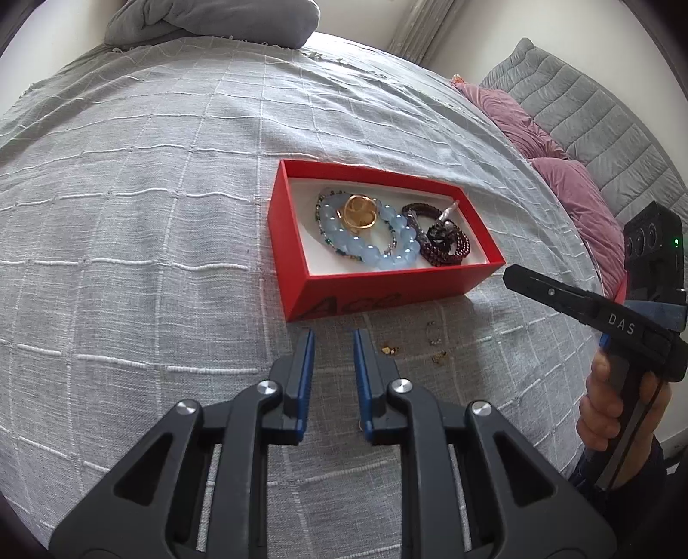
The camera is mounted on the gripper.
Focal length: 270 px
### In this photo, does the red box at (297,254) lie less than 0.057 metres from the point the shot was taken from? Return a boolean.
false

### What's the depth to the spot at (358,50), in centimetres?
83.4

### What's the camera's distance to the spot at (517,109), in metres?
0.942

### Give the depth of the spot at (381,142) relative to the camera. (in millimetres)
337

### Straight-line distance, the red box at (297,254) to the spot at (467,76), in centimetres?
232.7

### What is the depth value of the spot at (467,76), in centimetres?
148.6

